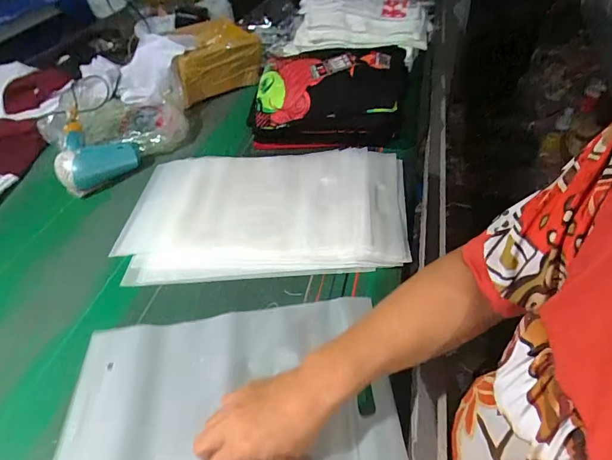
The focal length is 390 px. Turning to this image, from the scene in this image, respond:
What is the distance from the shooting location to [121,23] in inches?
50.95

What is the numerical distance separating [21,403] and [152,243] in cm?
25.9

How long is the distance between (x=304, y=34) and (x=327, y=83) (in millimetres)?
245

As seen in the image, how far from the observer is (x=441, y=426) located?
1.416ft

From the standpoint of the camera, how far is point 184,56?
0.882 meters

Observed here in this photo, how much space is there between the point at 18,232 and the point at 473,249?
75.5 cm

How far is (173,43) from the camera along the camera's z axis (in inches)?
34.98

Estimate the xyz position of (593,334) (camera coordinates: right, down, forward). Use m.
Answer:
(0.182, 0.066, 0.248)

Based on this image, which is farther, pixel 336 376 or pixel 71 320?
pixel 71 320

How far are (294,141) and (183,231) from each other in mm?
287

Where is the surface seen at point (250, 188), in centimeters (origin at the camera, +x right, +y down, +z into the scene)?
(-9.7, -7.2, 68.3)

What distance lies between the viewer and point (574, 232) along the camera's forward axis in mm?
268

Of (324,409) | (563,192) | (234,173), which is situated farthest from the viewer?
(234,173)

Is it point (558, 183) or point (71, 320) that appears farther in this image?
point (71, 320)

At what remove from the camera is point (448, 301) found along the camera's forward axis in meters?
0.356

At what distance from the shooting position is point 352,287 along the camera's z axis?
559 millimetres

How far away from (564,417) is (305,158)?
0.570m

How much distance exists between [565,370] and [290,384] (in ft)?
0.704

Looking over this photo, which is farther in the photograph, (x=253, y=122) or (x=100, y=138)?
(x=100, y=138)

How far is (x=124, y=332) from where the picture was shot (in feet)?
1.654

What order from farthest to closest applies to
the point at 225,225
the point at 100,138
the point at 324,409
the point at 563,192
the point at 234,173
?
the point at 100,138, the point at 234,173, the point at 225,225, the point at 324,409, the point at 563,192

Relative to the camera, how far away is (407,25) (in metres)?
0.945

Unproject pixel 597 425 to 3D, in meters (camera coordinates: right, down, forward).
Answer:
(0.179, 0.120, 0.240)
